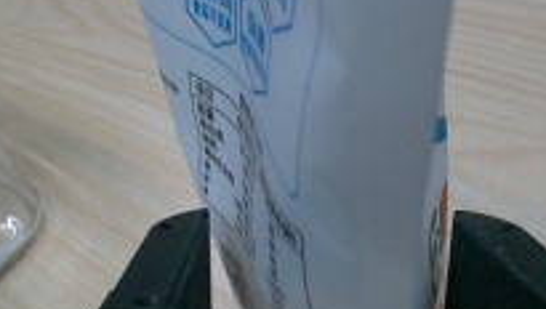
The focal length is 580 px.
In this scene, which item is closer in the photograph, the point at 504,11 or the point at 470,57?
the point at 470,57

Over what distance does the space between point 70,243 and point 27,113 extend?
95 mm

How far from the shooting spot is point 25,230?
0.226m

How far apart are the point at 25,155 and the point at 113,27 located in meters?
0.101

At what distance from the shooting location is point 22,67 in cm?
32.2

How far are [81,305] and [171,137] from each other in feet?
0.285

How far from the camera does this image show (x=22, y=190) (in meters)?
0.227

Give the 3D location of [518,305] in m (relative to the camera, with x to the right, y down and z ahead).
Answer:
(0.033, 0.020, 0.076)

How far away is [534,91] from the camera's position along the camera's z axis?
0.801ft

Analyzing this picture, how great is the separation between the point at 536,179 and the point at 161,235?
16.5 centimetres

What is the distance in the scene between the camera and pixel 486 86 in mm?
251

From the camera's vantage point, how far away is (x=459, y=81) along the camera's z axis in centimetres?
25.7

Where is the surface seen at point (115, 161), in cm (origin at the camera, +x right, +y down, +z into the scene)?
(-6.8, 0.3, 25.5)

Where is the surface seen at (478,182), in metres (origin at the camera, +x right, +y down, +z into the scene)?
(0.076, 0.011, 0.214)

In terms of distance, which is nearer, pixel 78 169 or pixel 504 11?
pixel 78 169

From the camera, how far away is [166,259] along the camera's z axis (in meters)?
0.084

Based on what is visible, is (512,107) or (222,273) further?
(512,107)

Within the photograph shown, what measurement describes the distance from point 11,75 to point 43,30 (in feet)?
0.135

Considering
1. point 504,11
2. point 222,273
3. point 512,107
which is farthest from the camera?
point 504,11

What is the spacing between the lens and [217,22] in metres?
0.069

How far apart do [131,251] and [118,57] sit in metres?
0.133

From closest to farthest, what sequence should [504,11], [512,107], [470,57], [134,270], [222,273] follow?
[134,270], [222,273], [512,107], [470,57], [504,11]

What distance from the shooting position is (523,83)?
0.817 feet
